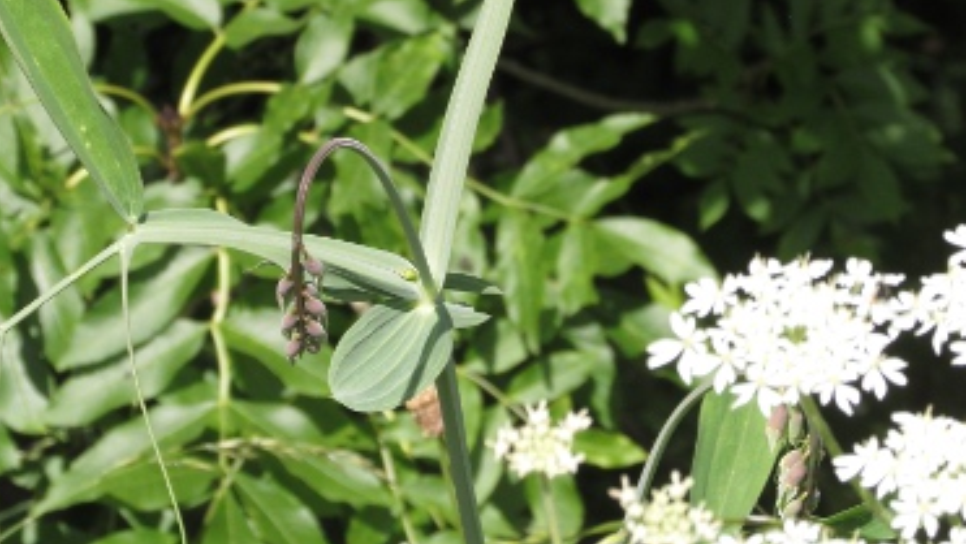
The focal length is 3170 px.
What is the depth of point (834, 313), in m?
0.69
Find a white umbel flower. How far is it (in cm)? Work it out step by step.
Position in the image: (790, 334)
Edges: (649, 347), (907, 326)
Size in pixels = √((907 − 649)² + (347 − 326)²) = 259 px
Actual size ≈ 5.6 cm
Depth = focal length × actual size ÷ size in pixels = 3170 × 5.6 ÷ 259 = 68.5 cm
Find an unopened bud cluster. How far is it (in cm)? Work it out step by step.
Position in the image: (303, 308)
Edges: (303, 248), (303, 355)
Size in pixels = 355 − 248 = 107 px
Actual size ≈ 2.2 cm
Depth = focal length × actual size ÷ size in pixels = 3170 × 2.2 ÷ 107 = 65.2 cm
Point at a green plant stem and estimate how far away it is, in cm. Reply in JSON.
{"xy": [475, 92], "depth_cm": 69.4}
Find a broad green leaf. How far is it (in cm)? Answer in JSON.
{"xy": [48, 55], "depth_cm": 68.5}
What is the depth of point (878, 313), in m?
0.69
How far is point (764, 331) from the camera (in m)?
0.69
